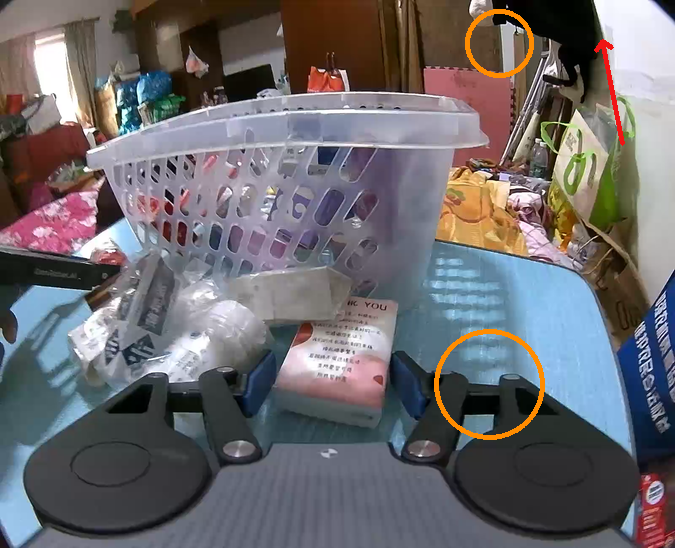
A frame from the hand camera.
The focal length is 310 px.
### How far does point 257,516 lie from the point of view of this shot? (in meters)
0.039 m

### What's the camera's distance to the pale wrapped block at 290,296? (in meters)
0.161 m

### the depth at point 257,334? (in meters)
0.148 m

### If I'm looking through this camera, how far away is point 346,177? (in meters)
0.139 m

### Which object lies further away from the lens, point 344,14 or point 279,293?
point 344,14

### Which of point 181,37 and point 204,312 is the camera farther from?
point 181,37

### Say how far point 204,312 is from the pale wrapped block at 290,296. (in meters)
0.046 m

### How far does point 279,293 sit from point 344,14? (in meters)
2.445 m

